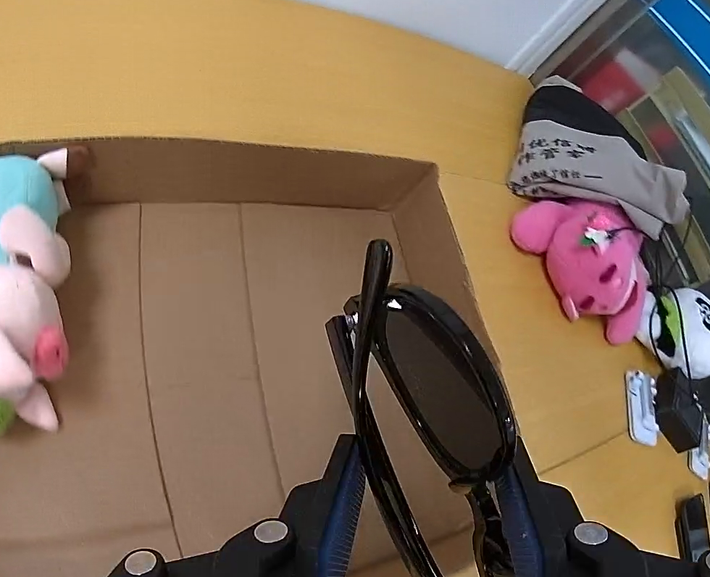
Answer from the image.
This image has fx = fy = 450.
Which sits further from the lens, point column 635, row 91 or the folded cloth?

Point column 635, row 91.

Depth estimate for point column 497, row 465, please. Give it in cm.

9.2 cm.

I'd like to know the distance between the pink plush @ column 587, row 265 and point column 584, row 92. Give it in cm.

64.4 cm.

Locate a wooden table with one point.

column 288, row 63

What's the camera depth reading for point column 633, row 385? Give it in cm.

52.6 cm.

I need to know which is nearer the camera, point column 308, row 449 or the panda plush.

Point column 308, row 449.

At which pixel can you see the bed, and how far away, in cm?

Not in view.

